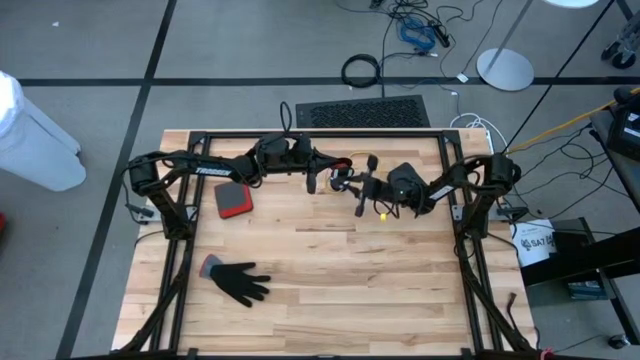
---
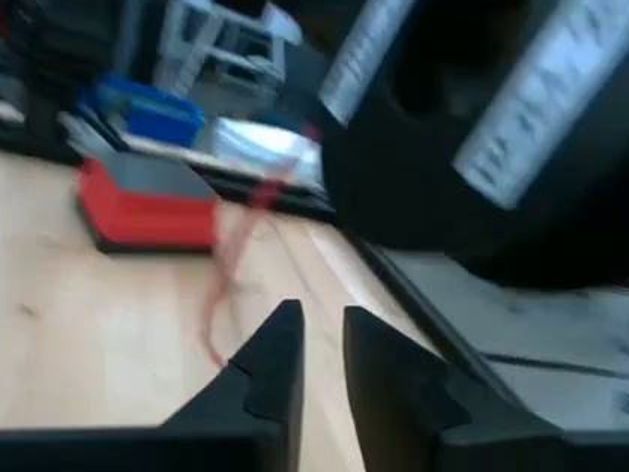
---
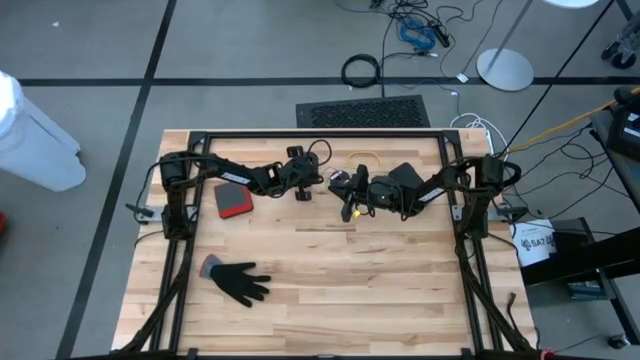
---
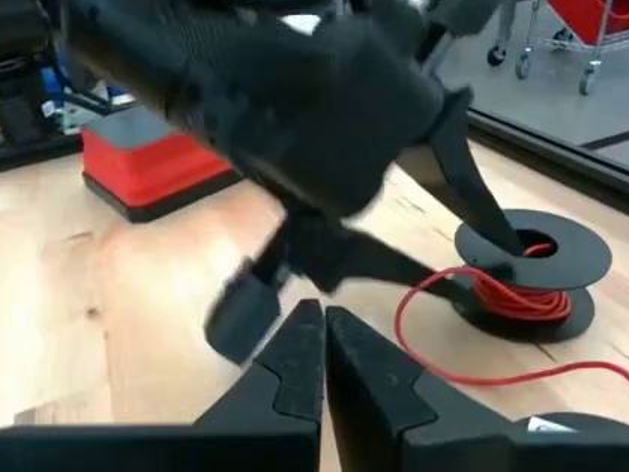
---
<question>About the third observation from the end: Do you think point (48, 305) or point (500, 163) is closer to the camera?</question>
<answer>point (500, 163)</answer>
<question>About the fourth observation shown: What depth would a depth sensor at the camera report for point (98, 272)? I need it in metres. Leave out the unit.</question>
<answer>0.301</answer>
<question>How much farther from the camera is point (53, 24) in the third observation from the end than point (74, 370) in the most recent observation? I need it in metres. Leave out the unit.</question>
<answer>0.197</answer>
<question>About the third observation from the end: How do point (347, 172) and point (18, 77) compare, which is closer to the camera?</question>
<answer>point (347, 172)</answer>
